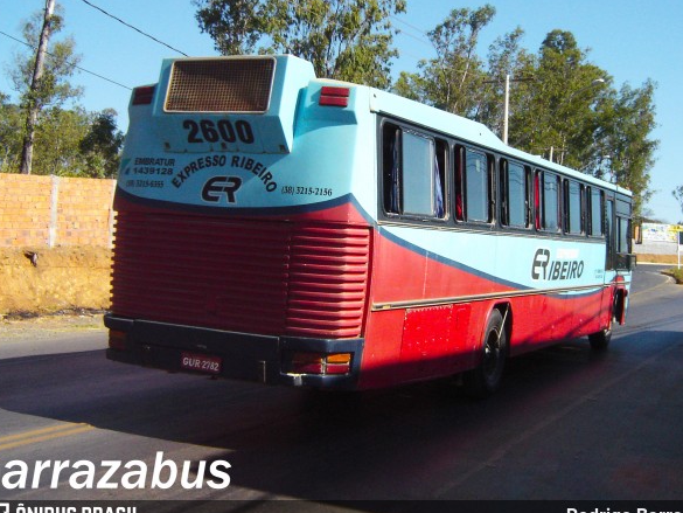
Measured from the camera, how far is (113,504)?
5.20m

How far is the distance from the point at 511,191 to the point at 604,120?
5194 cm

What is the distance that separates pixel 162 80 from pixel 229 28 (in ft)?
98.4

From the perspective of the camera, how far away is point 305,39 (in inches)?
1289

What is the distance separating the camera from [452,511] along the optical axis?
538cm

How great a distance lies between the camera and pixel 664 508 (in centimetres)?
569

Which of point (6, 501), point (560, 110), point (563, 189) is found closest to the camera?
point (6, 501)

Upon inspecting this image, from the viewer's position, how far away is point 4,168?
42.7 m

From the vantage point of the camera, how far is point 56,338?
13496mm

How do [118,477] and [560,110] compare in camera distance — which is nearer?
[118,477]

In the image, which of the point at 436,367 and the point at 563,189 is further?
the point at 563,189

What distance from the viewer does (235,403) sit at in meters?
8.27

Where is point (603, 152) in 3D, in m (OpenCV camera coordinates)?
(23.62, -9.39, 70.07)

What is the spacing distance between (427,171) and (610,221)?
8614 millimetres

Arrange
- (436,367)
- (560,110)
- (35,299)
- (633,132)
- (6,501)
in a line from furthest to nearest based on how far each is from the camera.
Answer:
(633,132) > (560,110) > (35,299) > (436,367) > (6,501)

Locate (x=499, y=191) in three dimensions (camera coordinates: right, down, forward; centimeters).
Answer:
(195, -81, 958)

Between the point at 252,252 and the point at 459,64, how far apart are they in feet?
153

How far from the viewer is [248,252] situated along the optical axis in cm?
664

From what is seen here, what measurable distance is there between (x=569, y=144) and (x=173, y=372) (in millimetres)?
54483

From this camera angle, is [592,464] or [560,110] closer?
[592,464]

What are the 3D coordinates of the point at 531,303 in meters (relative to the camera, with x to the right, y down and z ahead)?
(2.66, 0.65, 10.83)

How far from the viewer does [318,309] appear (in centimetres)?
637

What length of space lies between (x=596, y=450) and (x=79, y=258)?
53.5ft
